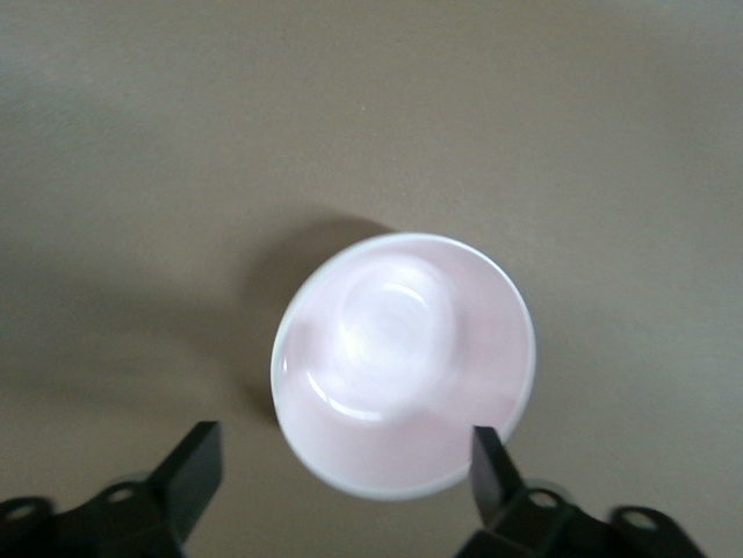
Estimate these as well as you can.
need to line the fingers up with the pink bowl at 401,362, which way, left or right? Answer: right
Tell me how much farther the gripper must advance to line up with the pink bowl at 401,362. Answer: 67 millimeters
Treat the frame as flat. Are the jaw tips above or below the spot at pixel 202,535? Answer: above
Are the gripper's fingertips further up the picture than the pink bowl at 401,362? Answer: no
